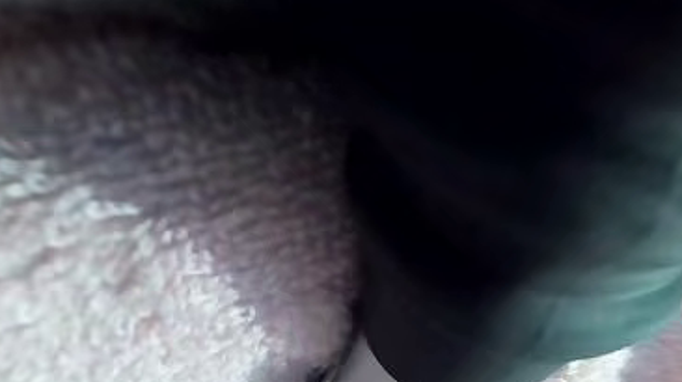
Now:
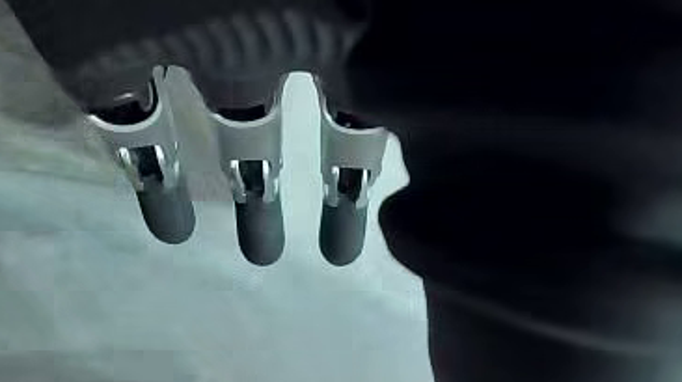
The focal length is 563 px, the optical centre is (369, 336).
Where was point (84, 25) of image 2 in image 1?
on the gripper
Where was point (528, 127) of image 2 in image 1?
on the gripper
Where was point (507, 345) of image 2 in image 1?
on the gripper
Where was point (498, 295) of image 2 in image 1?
on the gripper
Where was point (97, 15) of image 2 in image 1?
on the gripper
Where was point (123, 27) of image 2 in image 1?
on the gripper
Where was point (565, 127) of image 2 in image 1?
on the gripper
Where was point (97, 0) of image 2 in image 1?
on the gripper
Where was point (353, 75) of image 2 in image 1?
on the gripper
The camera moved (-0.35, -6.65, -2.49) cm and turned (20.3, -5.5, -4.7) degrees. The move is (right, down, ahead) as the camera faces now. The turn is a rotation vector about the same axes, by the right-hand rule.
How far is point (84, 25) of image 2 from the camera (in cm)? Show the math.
Same point in image 1: it moves with the camera, so can't triangulate
Estimated depth ≈ 7.2 cm
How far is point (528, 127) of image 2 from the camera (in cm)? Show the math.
Same point in image 1: it moves with the camera, so can't triangulate
Estimated depth ≈ 5.1 cm
